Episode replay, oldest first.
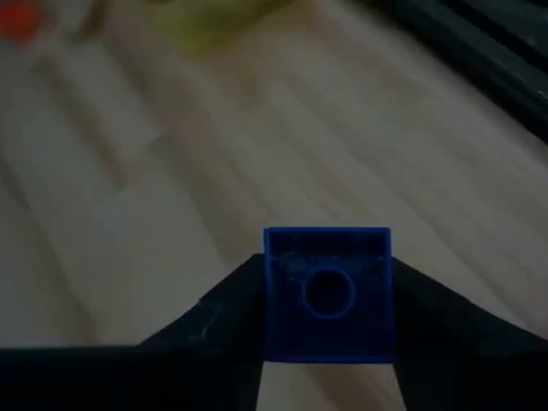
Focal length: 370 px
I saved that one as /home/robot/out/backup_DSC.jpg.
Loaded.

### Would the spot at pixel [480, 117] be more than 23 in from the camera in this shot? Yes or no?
No

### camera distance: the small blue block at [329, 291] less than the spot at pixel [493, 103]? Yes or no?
Yes

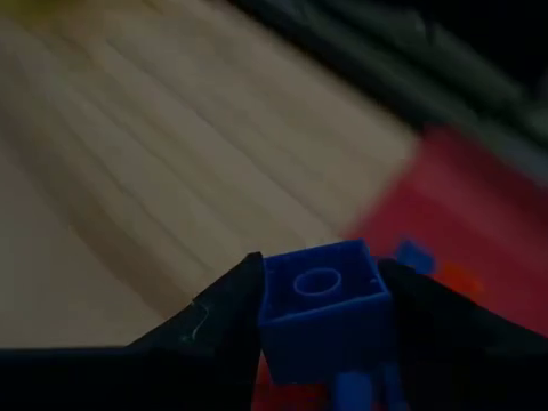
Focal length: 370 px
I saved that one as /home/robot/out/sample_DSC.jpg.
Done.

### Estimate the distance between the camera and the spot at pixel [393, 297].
~3.5 in

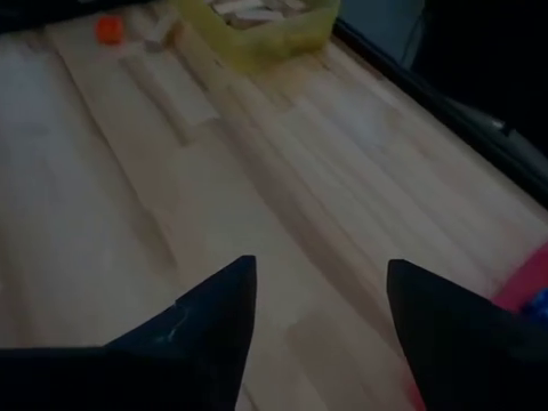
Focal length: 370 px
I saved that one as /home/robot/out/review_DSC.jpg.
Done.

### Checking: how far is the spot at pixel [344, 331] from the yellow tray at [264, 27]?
~15.4 in

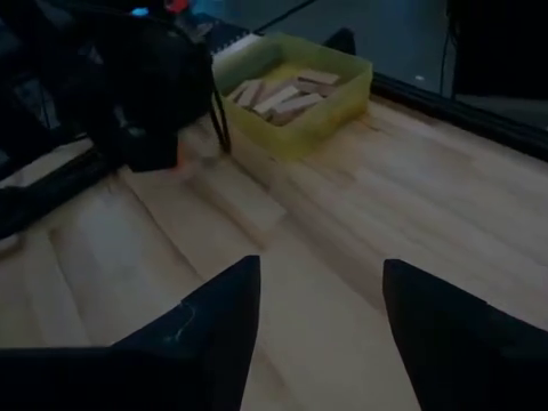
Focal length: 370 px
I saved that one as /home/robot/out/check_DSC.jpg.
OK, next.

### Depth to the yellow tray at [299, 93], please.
~22.6 in

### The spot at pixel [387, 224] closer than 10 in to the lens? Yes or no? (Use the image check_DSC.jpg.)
No

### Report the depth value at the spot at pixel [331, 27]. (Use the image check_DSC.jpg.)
~107.4 in

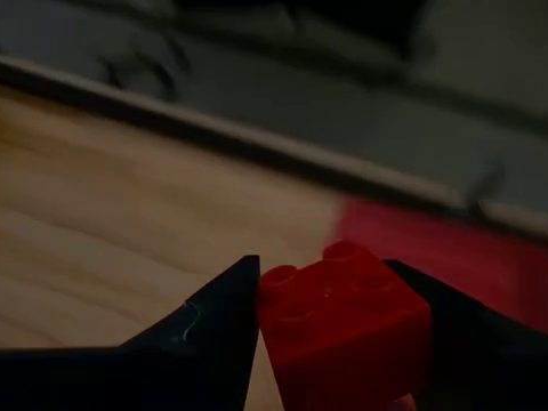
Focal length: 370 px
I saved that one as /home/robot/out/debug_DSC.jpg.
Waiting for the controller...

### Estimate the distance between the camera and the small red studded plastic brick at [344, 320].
~2.9 in

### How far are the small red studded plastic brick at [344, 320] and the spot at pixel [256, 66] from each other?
~66.7 in

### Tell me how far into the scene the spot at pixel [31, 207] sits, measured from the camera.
~15.4 in

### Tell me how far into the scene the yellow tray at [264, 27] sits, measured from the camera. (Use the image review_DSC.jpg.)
~19.3 in

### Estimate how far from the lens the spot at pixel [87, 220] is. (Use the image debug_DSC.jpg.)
~15.0 in

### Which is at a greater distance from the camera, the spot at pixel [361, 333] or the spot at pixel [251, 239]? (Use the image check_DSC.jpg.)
The spot at pixel [251, 239]

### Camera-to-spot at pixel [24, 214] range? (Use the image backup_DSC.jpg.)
~13.0 in

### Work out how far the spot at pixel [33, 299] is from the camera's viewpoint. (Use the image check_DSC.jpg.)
~19.3 in

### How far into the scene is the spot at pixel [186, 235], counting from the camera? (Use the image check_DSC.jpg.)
~19.5 in

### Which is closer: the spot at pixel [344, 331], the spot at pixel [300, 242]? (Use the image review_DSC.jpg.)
The spot at pixel [344, 331]

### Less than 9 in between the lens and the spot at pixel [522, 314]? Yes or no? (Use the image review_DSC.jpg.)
No

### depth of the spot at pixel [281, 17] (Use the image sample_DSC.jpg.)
~15.8 in

